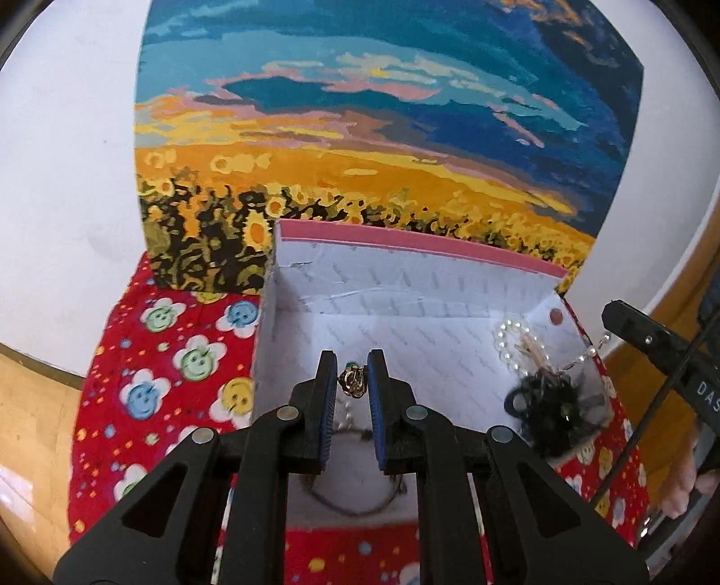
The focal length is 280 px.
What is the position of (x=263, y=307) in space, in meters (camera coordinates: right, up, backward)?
(-0.054, -0.012, -0.162)

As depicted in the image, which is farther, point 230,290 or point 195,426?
point 230,290

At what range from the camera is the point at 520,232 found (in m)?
0.24

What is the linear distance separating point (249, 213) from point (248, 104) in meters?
0.08

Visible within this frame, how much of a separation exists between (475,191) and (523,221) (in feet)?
0.23

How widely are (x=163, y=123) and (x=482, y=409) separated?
0.33m

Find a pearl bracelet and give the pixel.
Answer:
[511,340]

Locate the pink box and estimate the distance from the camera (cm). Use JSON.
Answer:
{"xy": [405, 242], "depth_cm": 19.1}

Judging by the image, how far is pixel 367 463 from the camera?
152 mm

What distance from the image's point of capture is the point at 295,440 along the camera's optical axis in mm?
72

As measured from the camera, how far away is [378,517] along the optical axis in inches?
4.96

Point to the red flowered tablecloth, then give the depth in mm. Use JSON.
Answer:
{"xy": [149, 360], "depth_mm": 167}

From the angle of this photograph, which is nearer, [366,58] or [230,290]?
[366,58]

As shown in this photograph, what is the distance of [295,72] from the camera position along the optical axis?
135 millimetres

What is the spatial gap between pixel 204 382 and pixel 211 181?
145mm

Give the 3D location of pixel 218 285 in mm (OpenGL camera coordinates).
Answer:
(-119, 2, -228)

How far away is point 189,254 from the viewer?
20.4cm

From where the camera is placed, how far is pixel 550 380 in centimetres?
17.8

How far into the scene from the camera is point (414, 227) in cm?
22.1

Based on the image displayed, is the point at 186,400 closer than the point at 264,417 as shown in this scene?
No

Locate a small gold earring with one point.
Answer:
[352,385]
